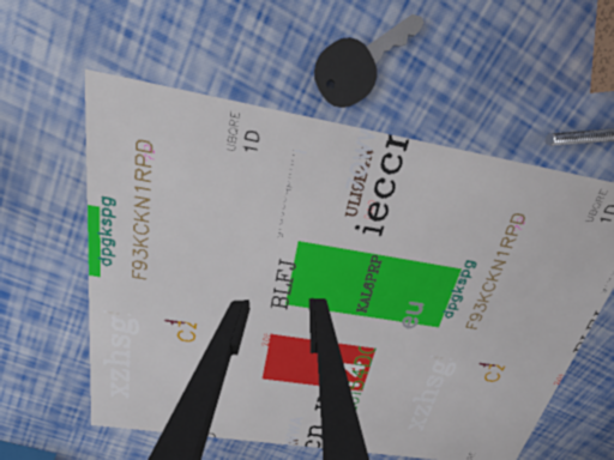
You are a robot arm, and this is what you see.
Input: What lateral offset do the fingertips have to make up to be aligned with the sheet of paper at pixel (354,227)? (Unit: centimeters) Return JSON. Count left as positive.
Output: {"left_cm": -3.6}
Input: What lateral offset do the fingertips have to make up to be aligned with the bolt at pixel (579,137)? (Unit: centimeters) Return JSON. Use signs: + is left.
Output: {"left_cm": -13.9}
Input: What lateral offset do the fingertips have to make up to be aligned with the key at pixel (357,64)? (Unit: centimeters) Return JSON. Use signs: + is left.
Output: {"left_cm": -3.3}
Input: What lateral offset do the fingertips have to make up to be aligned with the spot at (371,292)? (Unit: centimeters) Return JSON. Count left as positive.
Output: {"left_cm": -4.7}
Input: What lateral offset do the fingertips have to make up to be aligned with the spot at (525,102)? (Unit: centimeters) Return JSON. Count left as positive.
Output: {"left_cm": -11.6}
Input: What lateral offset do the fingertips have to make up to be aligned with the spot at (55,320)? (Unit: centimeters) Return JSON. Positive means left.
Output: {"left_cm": 13.1}
